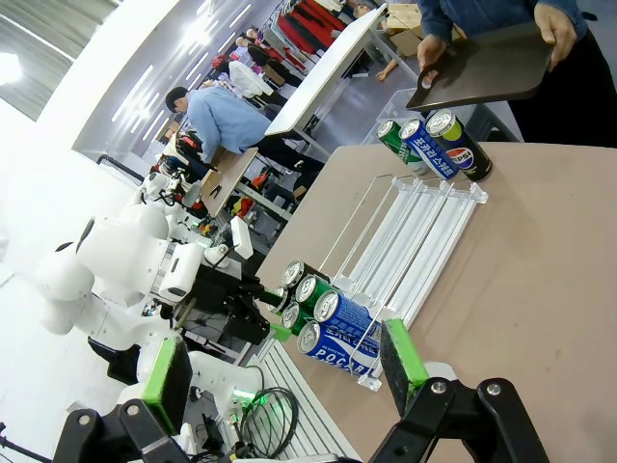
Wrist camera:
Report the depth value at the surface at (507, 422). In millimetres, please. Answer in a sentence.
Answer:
In this image, the depth of the surface at (507, 422) is roughly 76 millimetres.
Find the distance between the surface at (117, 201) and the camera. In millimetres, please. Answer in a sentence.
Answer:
Along the camera's viewing axis, the surface at (117, 201) is 3126 millimetres out.
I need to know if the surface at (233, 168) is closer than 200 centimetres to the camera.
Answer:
no
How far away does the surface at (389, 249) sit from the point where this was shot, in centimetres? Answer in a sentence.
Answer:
The camera sees the surface at (389, 249) at a depth of 68.1 centimetres.
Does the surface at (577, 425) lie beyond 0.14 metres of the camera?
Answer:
yes
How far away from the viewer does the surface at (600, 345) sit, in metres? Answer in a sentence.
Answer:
From the lens, the surface at (600, 345) is about 0.285 metres away.
